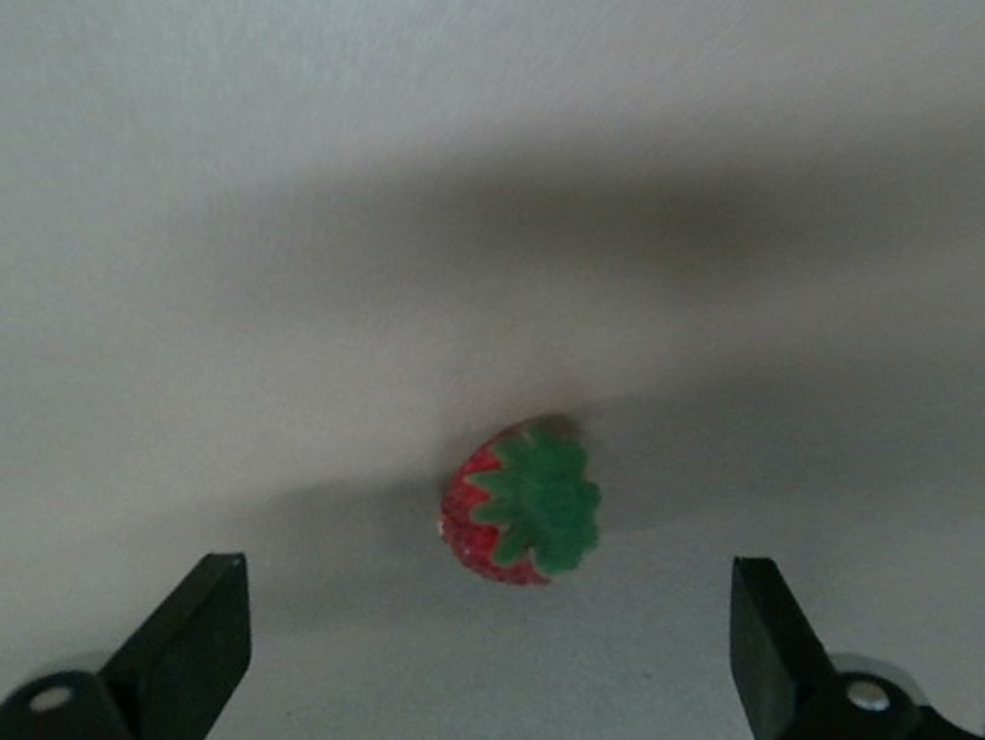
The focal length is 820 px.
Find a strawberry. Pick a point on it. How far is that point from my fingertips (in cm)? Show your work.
Where the fingertips would meet: pixel (492, 574), depth ≈ 16.4 cm
Strawberry: pixel (521, 504), depth ≈ 17.0 cm
Forward = object depth - fingertip depth = 17.0 - 16.4 = 0.6 cm
Right of the fingertips ≈ 0.6 cm
Down from the fingertips ≈ -1.3 cm
Straight-line distance = √(forward² + right² + down²) = √(0.6² + 0.6² + (-1.3)²) = 1.6 cm
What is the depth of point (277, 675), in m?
0.190
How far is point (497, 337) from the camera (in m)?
0.172
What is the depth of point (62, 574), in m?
0.183
